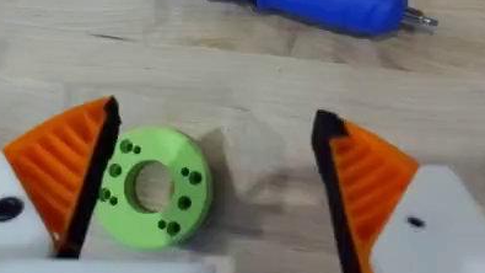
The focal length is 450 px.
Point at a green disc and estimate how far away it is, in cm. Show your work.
Position in the image: (145, 229)
Edge pixels: (139, 247), (175, 131)
Span in the image = sqrt((175 - 139)**2 + (247 - 131)**2) = 121 px
Real span ~ 8.5 cm
Distance from the camera = focal length * real span / span in the image = 450 * 8.5 / 121 = 31.6 cm
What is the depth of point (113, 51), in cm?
37.1
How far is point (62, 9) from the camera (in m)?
0.388
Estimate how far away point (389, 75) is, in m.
0.329
